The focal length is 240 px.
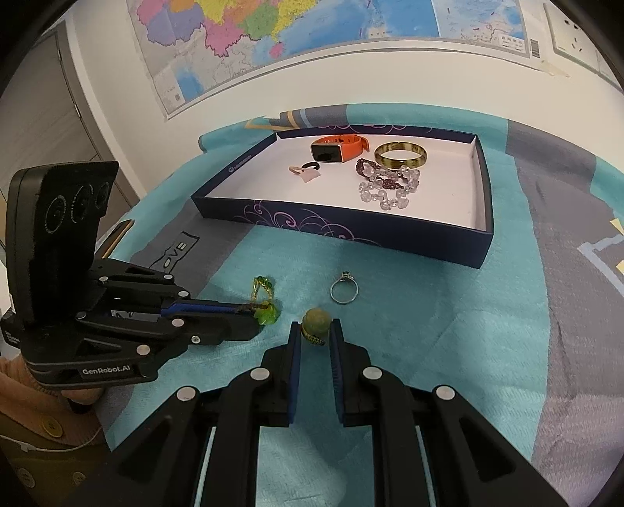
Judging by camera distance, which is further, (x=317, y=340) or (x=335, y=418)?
(x=317, y=340)

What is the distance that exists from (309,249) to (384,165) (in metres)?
0.134

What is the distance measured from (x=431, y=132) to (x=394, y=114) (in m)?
0.093

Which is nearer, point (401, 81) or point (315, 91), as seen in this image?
point (401, 81)

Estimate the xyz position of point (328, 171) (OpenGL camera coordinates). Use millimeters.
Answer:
(17, 113, -257)

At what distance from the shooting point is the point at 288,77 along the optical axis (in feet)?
1.089

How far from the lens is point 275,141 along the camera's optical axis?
0.341 m

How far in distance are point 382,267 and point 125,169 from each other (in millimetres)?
1528

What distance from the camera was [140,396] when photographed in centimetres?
12.9

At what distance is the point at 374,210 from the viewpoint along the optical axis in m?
0.193

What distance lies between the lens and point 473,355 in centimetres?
10.1

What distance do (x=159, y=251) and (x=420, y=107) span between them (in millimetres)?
408

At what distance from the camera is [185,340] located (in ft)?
0.368

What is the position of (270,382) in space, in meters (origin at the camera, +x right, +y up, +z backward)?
(-0.015, -0.039, -0.076)

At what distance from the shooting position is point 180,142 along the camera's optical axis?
0.633m

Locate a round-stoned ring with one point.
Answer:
[315, 325]

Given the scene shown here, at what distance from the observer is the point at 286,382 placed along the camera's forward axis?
77 millimetres

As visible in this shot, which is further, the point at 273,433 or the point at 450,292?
the point at 450,292
